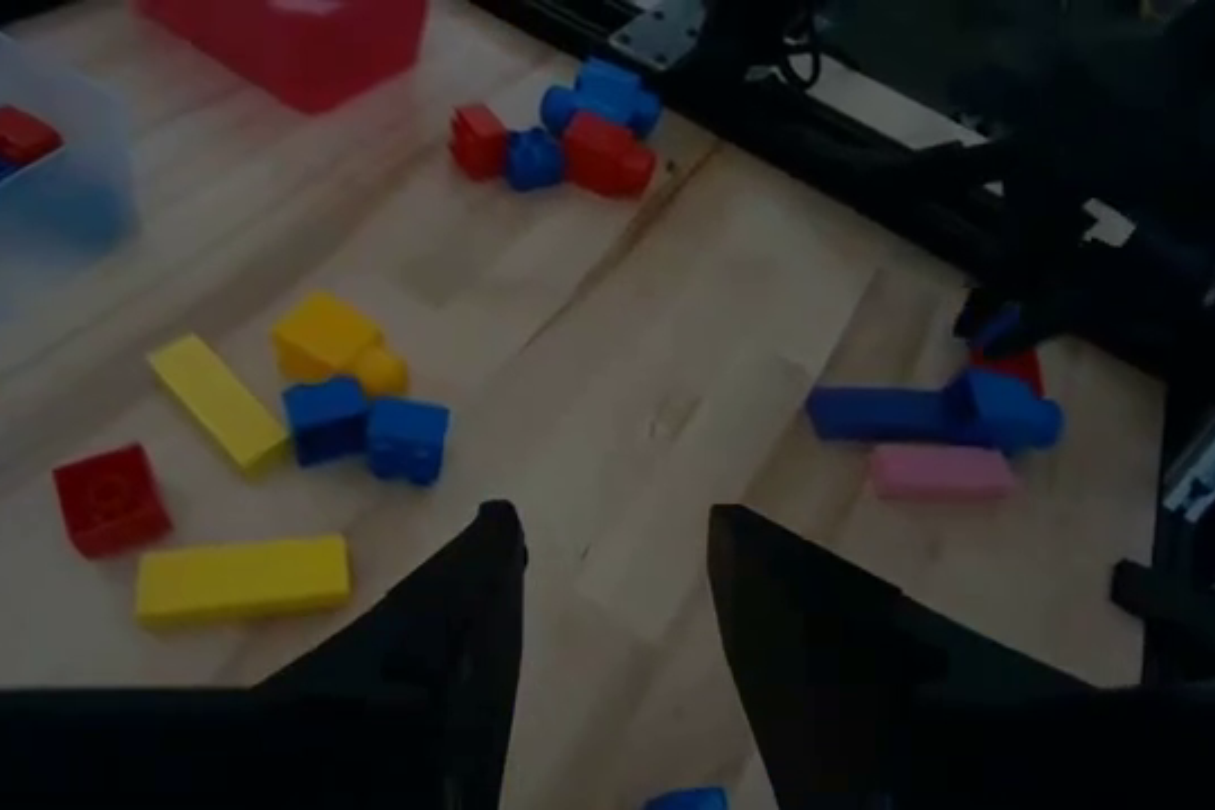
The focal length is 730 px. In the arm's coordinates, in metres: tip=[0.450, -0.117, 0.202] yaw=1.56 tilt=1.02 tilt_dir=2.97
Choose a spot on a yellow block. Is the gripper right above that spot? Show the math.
Yellow block: at (214, 583)
Spot straight below the gripper: (449, 786)
Error right in the image: about -0.095 m
Error up in the image: about 0.061 m
Image right, in the arm's axes = (cos(yaw), sin(yaw)) = (cos(1.56), sin(1.56)) = (0.011, 1.000)
Image up, in the arm's axes = (-sin(yaw), cos(yaw)) = (-1.000, 0.011)
Move = error right * image right + error up * image up = -0.095 * (0.011, 1.000) + 0.061 * (-1.000, 0.011) = (-0.062, -0.094) m
Goal = tip + move = (0.450, -0.117) + (-0.062, -0.094) = (0.388, -0.211) m
Distance to move = sqrt((-0.062)^2 + (-0.094)^2) = 0.113 m
Lined up (within 0.02 m)? 0.113 >= 0.02, so no
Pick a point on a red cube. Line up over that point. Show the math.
Red cube: at (113, 509)
Spot straight below the gripper: (449, 786)
Error right in the image: about -0.137 m
Error up in the image: about 0.084 m
Image right, in the arm's axes = (cos(yaw), sin(yaw)) = (cos(1.56), sin(1.56)) = (0.011, 1.000)
Image up, in the arm's axes = (-sin(yaw), cos(yaw)) = (-1.000, 0.011)
Move = error right * image right + error up * image up = -0.137 * (0.011, 1.000) + 0.084 * (-1.000, 0.011) = (-0.086, -0.136) m
Goal = tip + move = (0.450, -0.117) + (-0.086, -0.136) = (0.364, -0.253) m
Distance to move = sqrt((-0.086)^2 + (-0.136)^2) = 0.161 m
Lined up already (within 0.02 m)? 0.161 >= 0.02, so no
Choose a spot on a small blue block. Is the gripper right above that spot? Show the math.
Small blue block: at (329, 406)
Spot straight below the gripper: (449, 786)
Error right in the image: about -0.067 m
Error up in the image: about 0.133 m
Image right, in the arm's axes = (cos(yaw), sin(yaw)) = (cos(1.56), sin(1.56)) = (0.011, 1.000)
Image up, in the arm's axes = (-sin(yaw), cos(yaw)) = (-1.000, 0.011)
Move = error right * image right + error up * image up = -0.067 * (0.011, 1.000) + 0.133 * (-1.000, 0.011) = (-0.134, -0.066) m
Goal = tip + move = (0.450, -0.117) + (-0.134, -0.066) = (0.316, -0.183) m
Distance to move = sqrt((-0.134)^2 + (-0.066)^2) = 0.149 m
Lined up (within 0.02 m)? 0.149 >= 0.02, so no
